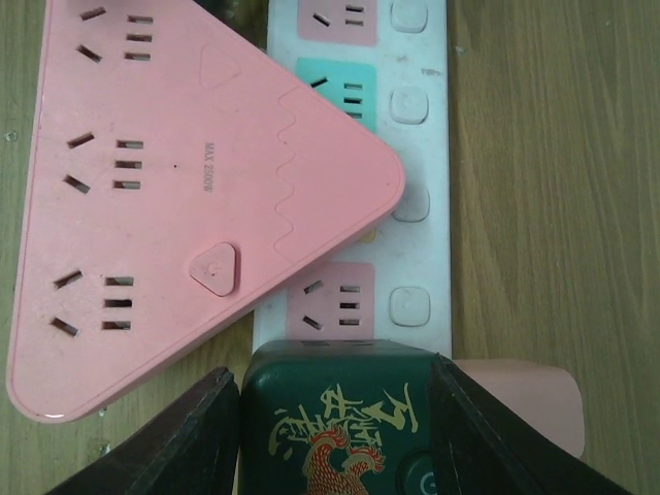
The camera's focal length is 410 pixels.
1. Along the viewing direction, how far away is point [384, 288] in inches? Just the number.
6.2
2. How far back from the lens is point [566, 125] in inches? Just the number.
8.4
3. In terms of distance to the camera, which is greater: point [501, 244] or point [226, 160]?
point [501, 244]
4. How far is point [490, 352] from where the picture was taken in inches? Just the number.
7.6
